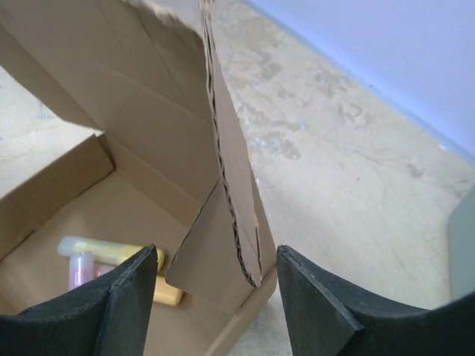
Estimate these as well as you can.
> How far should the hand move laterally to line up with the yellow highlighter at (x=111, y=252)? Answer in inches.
Left by 4.4 in
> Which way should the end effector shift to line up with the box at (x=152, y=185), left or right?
Left
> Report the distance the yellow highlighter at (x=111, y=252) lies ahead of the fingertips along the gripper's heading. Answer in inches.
3.8 in
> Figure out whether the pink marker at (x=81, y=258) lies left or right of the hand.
Left
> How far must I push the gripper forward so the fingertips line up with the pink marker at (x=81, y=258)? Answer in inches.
3.5 in
